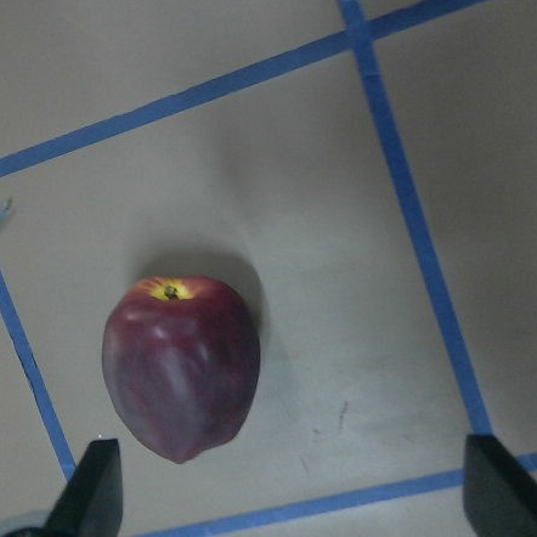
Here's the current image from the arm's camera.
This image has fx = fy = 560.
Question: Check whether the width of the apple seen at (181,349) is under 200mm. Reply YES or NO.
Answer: YES

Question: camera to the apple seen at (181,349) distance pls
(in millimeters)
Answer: Around 247mm

